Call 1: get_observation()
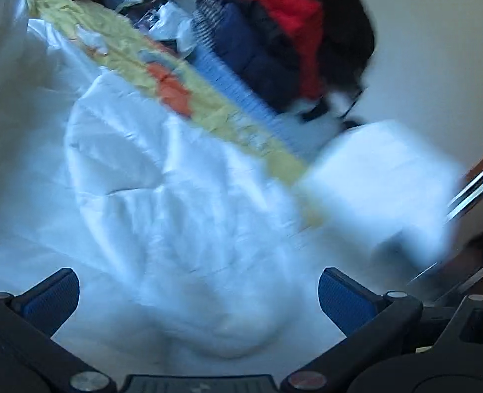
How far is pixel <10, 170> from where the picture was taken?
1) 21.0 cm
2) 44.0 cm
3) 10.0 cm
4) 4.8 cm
1)

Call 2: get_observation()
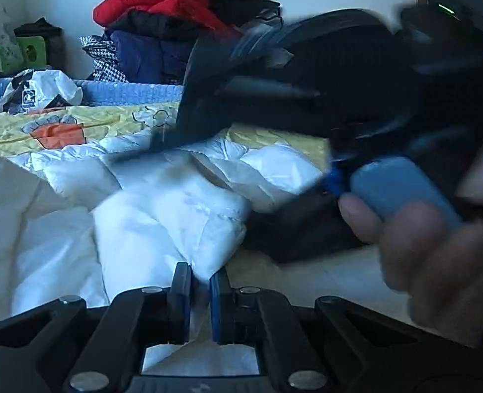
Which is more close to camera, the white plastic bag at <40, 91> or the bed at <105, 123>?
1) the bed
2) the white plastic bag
1)

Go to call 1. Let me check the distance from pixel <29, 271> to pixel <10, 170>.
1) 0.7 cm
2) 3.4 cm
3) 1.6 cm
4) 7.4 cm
4)

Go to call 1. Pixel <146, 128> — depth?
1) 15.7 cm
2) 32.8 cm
2)

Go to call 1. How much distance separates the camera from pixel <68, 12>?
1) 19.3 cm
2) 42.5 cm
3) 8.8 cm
2)

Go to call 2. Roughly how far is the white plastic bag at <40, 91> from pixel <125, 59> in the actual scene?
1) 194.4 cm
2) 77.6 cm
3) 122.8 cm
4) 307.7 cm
2)

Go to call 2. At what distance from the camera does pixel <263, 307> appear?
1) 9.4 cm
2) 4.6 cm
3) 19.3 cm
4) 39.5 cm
1)

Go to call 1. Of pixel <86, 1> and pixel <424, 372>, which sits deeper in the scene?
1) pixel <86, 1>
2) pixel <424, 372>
1)

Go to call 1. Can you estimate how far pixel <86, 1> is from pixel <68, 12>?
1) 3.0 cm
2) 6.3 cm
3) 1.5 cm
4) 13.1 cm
4)

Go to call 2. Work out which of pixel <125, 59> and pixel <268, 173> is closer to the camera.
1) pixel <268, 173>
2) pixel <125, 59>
1)

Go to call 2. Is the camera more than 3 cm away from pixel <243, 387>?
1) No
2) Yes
2)

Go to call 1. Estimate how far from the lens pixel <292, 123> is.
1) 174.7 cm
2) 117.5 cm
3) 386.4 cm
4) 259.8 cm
1)

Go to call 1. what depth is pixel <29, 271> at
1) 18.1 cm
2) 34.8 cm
1)

